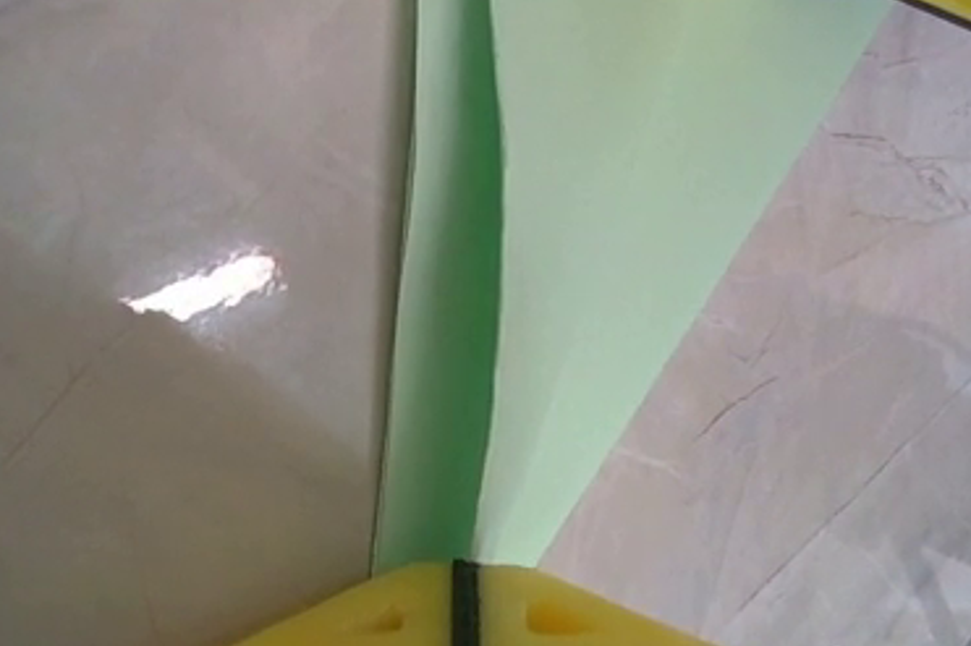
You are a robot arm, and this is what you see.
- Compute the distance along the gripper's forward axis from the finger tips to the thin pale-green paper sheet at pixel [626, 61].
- 29 millimeters in the pointing direction.
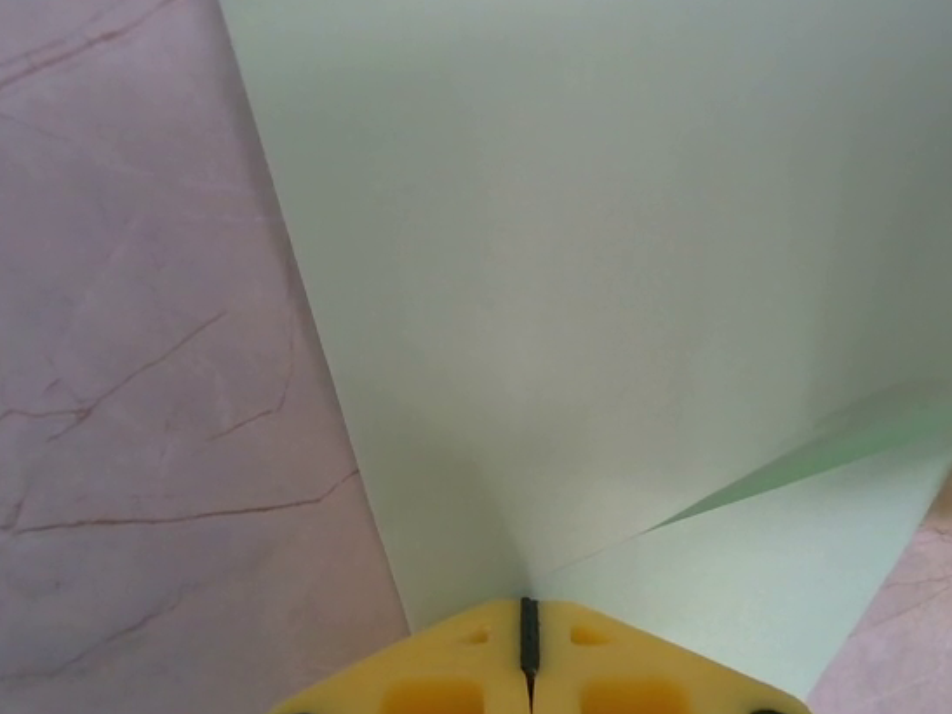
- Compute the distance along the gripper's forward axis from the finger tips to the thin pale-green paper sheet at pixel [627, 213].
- 17 millimeters in the pointing direction.
